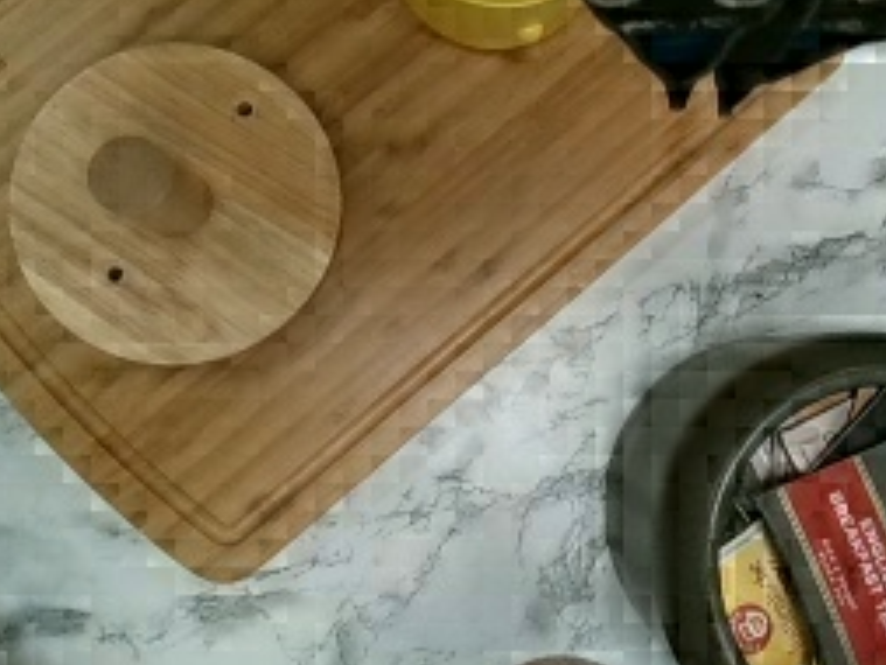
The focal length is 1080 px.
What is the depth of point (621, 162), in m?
0.513
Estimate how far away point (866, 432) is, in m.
0.409
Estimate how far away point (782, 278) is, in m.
0.533
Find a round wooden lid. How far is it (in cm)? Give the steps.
Location: (176, 197)
Edges: (12, 203), (337, 203)
Size in pixels = 337 - 12 = 325 px
Actual size ≈ 14.0 cm
Depth = focal length · actual size / size in pixels = 1080 · 14.0 / 325 = 46.5 cm
